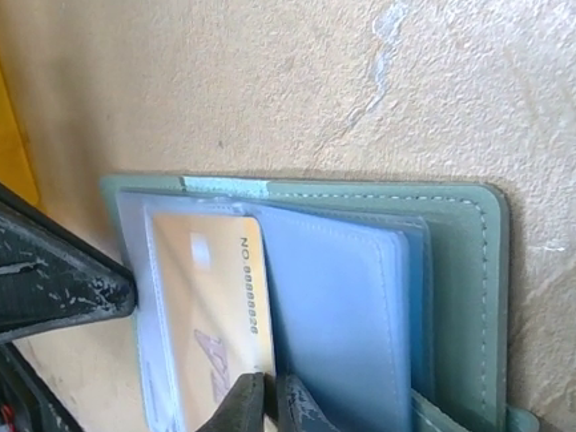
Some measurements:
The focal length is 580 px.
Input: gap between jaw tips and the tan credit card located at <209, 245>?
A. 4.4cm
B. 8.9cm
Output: A
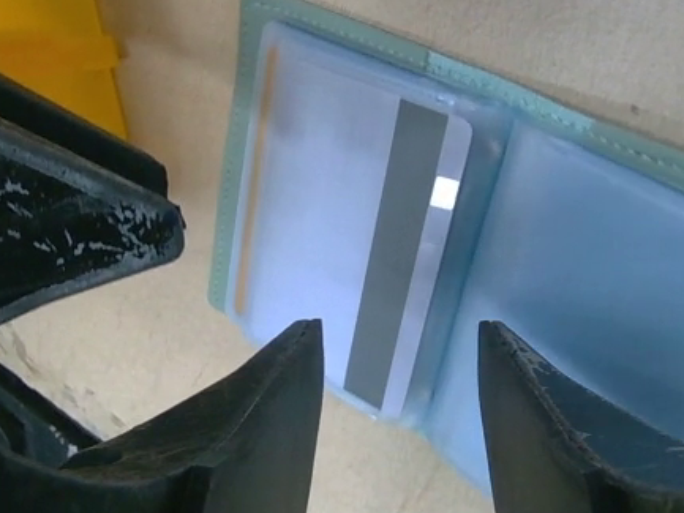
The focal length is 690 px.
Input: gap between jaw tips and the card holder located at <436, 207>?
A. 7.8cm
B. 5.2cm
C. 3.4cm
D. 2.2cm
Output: C
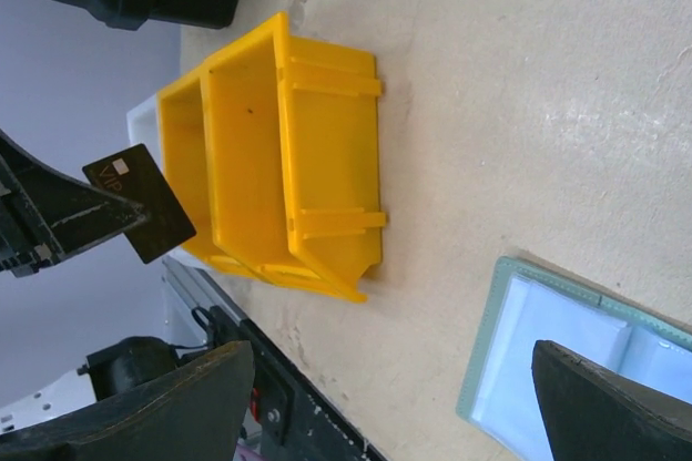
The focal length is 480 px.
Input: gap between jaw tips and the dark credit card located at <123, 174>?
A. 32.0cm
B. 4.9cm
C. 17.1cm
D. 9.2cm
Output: A
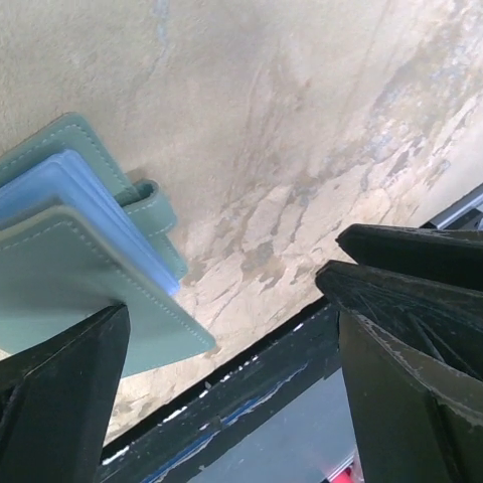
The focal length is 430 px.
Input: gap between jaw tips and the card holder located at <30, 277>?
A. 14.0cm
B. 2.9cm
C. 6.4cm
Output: C
